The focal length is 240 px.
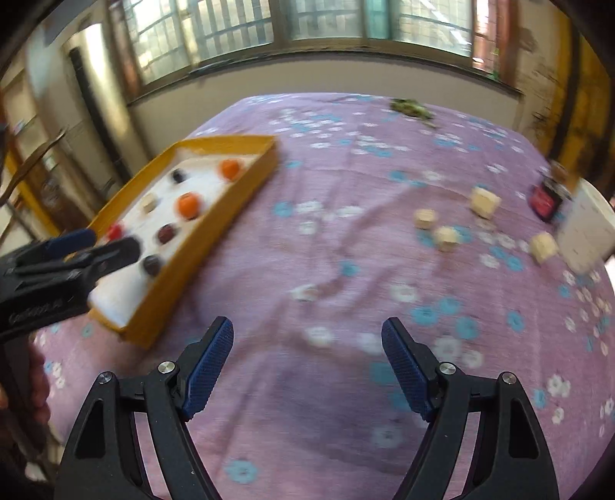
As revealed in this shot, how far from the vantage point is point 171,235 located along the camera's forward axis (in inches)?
9.98

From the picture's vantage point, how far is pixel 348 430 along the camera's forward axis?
0.128 metres

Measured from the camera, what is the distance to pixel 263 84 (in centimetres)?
108.6

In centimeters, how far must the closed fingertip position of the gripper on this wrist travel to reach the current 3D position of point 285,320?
5.7

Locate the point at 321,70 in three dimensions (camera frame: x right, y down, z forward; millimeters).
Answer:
(86, -985, 961)

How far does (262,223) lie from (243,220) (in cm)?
2.5

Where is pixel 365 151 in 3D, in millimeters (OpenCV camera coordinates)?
(93, -162, 331)

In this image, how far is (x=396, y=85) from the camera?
0.917 metres

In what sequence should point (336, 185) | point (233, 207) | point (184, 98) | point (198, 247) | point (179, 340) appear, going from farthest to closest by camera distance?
point (184, 98)
point (336, 185)
point (233, 207)
point (198, 247)
point (179, 340)

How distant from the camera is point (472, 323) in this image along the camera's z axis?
0.529 feet

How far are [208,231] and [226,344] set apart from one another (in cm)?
14.8

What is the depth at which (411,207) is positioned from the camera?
247 mm

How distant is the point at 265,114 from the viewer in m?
0.460

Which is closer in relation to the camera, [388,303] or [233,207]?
[388,303]

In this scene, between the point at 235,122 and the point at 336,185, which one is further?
the point at 235,122

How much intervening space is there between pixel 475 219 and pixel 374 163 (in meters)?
0.160

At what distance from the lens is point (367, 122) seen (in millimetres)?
410

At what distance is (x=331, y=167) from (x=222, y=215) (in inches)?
6.39

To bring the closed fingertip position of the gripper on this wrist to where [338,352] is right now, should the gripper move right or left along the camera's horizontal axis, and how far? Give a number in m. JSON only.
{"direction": "right", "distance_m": 0.023}

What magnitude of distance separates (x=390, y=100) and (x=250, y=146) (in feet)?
1.392

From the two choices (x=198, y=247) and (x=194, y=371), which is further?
(x=198, y=247)

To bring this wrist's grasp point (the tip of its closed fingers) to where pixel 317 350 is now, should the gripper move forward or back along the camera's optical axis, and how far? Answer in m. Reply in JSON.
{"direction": "forward", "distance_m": 0.037}

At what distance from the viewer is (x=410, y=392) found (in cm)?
7.4

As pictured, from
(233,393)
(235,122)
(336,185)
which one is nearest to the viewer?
(233,393)

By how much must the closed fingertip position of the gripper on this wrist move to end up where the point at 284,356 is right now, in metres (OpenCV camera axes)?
(-0.017, 0.038, 0.037)

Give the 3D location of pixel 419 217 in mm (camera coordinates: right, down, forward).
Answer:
(118, -40, 223)

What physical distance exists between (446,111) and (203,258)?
2.172ft
